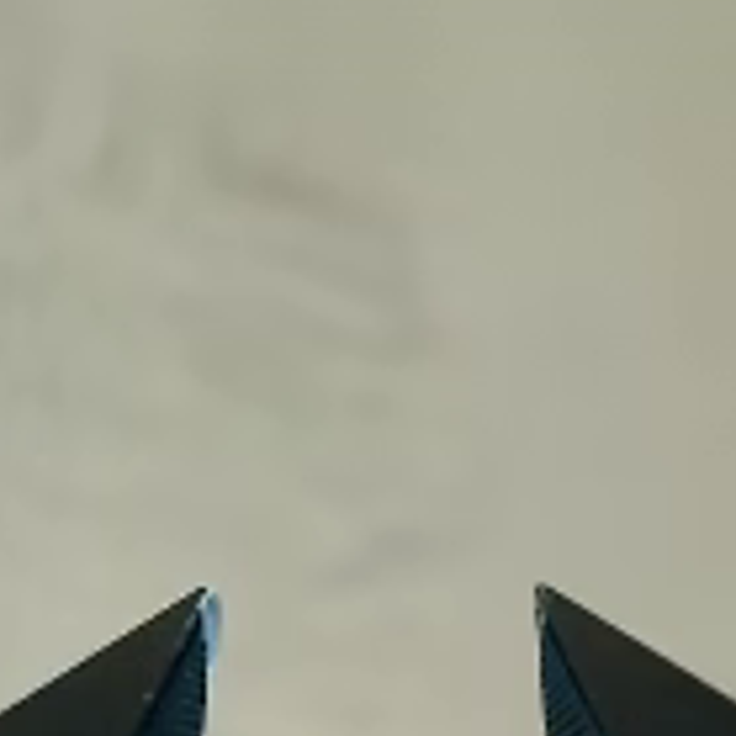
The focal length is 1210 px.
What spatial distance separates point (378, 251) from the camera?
1.102ft

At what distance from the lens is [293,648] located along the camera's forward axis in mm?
366

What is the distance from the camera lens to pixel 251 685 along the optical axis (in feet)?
1.225

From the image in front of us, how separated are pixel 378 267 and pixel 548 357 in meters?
0.053

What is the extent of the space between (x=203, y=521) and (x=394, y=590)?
0.212ft

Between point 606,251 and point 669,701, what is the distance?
20.0 cm

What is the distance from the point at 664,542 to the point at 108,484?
0.172 m

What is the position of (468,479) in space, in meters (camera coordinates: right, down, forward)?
(0.028, 0.031, 0.337)

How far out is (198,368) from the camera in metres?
0.363

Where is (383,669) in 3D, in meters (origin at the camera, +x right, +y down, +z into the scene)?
(0.005, 0.089, 0.356)

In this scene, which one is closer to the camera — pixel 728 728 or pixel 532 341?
pixel 728 728

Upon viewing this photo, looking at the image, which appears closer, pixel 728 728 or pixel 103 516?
pixel 728 728

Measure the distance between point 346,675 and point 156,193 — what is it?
154 mm

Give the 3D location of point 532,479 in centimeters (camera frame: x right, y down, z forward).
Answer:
(4.4, 3.0, 33.0)

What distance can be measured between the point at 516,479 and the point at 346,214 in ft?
0.283

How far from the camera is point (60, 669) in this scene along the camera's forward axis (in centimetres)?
40.2

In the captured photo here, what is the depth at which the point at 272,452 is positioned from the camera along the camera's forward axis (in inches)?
14.12

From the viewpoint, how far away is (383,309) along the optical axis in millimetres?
338

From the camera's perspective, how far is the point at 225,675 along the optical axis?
0.377 meters

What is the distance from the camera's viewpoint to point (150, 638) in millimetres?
147
